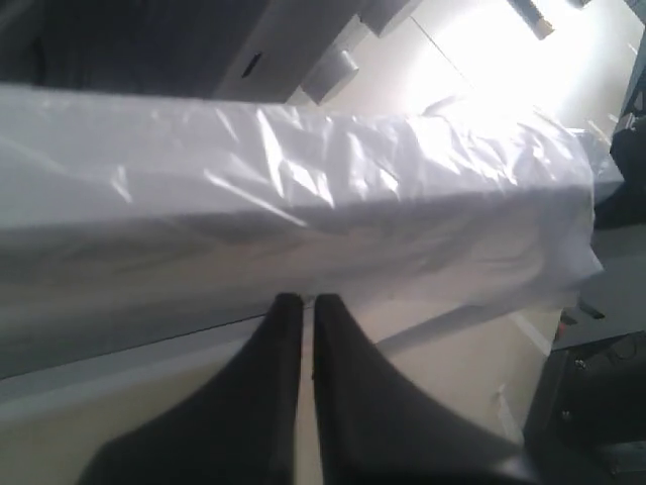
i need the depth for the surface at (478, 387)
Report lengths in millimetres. 473 millimetres.
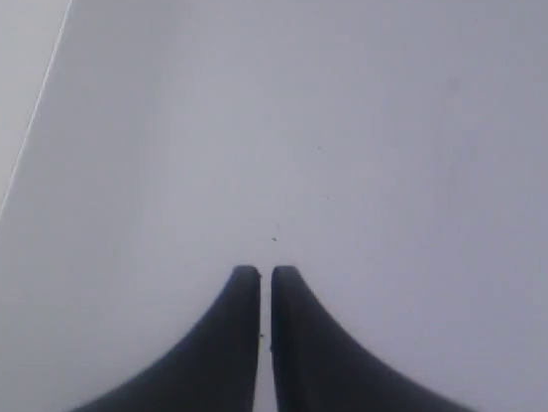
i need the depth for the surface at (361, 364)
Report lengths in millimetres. 71 millimetres.
